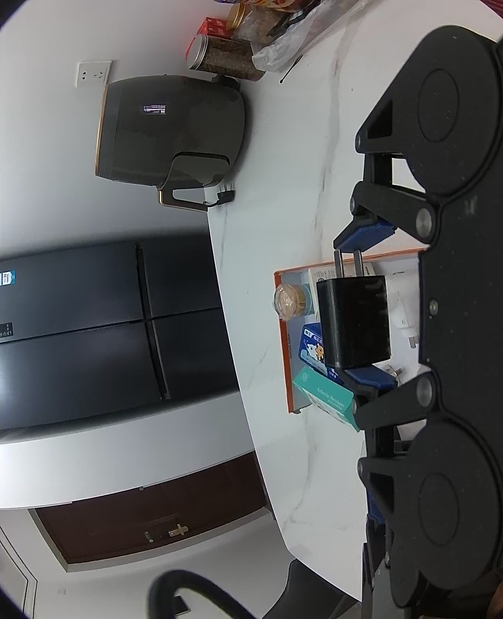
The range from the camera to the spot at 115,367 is 1.16 meters.
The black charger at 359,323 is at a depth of 0.12 meters.
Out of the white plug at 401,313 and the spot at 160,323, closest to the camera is the white plug at 401,313.
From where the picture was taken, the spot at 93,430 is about 1.01 meters away.
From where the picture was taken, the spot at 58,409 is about 0.97 meters away.
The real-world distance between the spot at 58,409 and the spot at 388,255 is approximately 1.38 meters.
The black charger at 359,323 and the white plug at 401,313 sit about 0.16 meters from each other.
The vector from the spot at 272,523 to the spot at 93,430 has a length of 1.87 meters.
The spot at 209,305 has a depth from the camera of 1.44 meters.
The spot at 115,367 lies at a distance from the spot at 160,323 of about 0.30 meters.
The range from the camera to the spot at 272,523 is 2.02 meters.
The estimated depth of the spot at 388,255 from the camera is 0.26 meters.
